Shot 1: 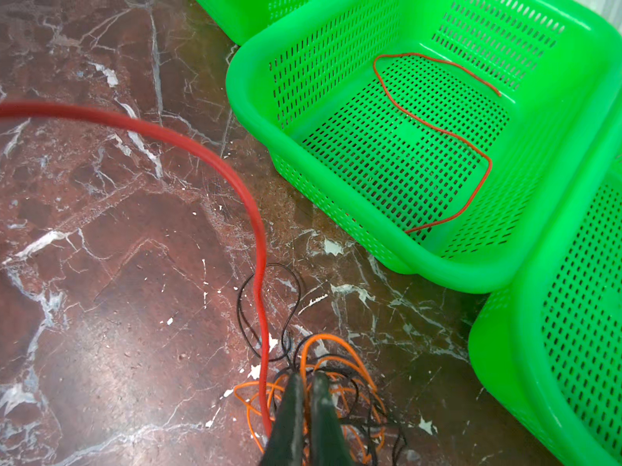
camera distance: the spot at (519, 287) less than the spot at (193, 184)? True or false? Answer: true
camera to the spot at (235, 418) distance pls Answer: 0.199 m
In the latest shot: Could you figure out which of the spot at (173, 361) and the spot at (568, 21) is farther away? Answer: the spot at (568, 21)
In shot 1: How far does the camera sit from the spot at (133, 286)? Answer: 0.228 m
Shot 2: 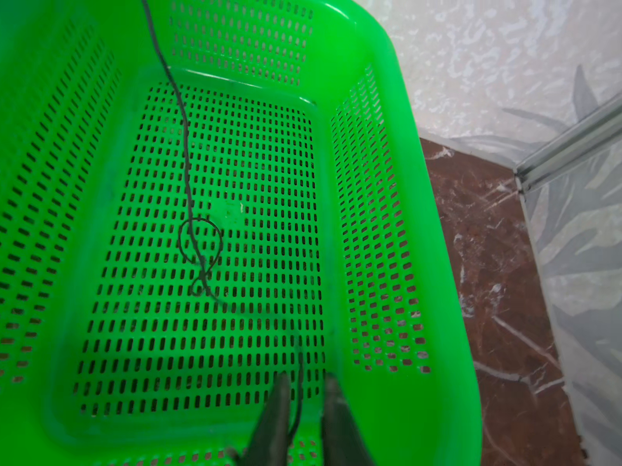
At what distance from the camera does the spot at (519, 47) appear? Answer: 0.297 m
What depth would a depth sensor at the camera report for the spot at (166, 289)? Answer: 0.191 m
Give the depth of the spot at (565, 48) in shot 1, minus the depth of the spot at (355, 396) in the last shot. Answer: 0.124 m
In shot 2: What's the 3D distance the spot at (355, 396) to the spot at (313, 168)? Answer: 0.201 m
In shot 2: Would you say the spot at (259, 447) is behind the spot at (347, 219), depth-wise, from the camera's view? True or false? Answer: false
